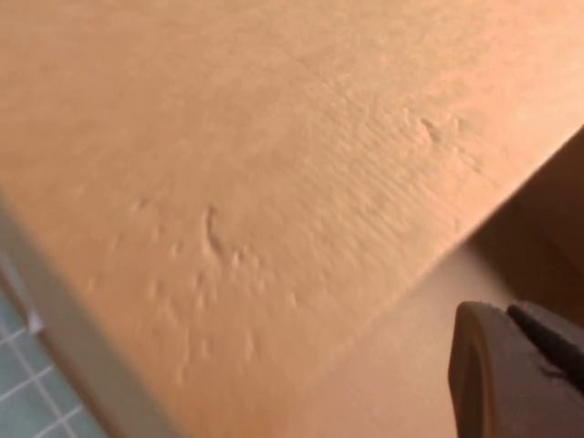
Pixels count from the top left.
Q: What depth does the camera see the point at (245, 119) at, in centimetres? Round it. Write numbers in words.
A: Nineteen centimetres
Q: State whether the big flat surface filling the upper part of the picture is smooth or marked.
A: Marked with dents and scratches
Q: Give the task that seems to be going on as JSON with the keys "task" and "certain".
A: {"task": "moving the gripper close to a large tan panel or box-like object", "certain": false}
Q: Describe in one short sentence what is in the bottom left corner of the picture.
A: It is a greenish surface with a grid of pale lines.
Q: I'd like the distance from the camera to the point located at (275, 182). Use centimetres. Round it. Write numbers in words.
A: Seventeen centimetres
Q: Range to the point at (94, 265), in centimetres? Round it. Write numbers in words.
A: Fifteen centimetres
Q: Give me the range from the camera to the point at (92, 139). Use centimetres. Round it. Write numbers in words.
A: Seventeen centimetres
